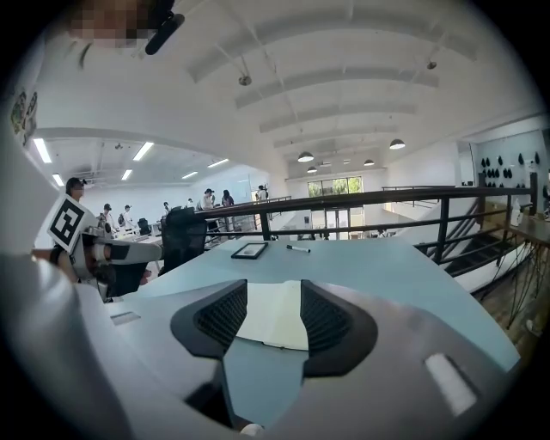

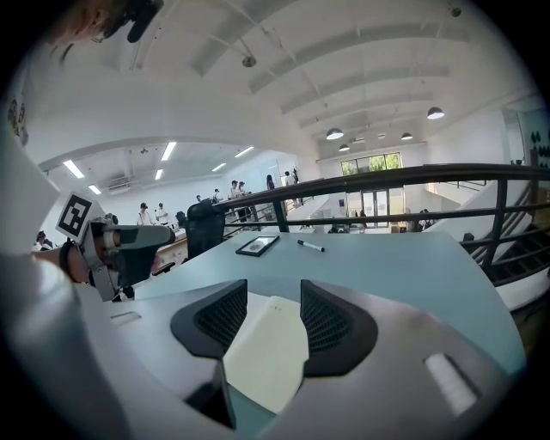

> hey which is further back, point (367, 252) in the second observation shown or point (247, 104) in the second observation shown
point (247, 104) in the second observation shown
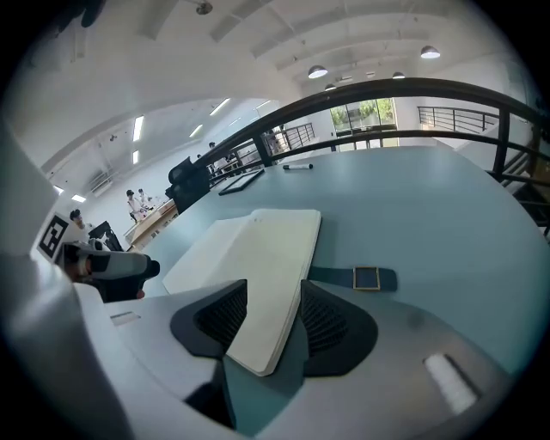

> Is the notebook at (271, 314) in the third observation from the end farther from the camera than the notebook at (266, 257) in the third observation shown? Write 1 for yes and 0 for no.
1
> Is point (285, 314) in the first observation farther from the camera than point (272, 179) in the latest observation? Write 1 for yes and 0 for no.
0
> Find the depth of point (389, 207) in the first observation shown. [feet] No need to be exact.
15
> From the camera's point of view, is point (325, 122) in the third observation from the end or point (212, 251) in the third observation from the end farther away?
point (325, 122) in the third observation from the end
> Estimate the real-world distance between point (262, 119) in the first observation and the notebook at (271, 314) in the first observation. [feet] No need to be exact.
15
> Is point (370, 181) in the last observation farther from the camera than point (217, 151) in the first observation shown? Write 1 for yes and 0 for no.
0
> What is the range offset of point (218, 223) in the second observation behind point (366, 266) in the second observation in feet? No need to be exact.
3
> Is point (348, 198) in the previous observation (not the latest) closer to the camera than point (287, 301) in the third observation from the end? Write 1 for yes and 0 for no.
0
